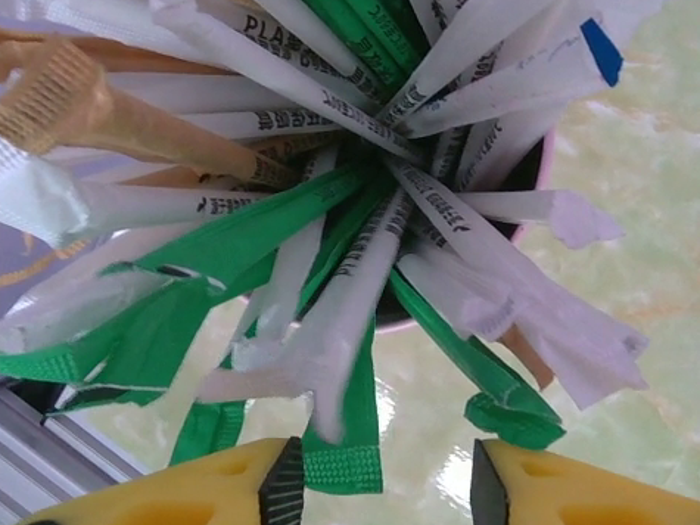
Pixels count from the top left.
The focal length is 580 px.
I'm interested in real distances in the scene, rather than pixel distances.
How long would a straight line from the spot at x=27, y=201 to the spot at x=327, y=283 be?
5.3 cm
Hey, which is nearer the camera, the spot at x=327, y=283 or the spot at x=380, y=354?
The spot at x=327, y=283
The spot at x=488, y=9 and the spot at x=202, y=481: which one is nearer to the camera?
The spot at x=202, y=481
The spot at x=401, y=83 farther than the spot at x=27, y=201 by?
9.3 cm
Tell me how far into the scene the spot at x=6, y=207 sits, measured from the camera.
8.1 cm
If I drew a straight line from the spot at x=488, y=9 to the spot at x=202, y=481, how long would it be?
9.8 cm
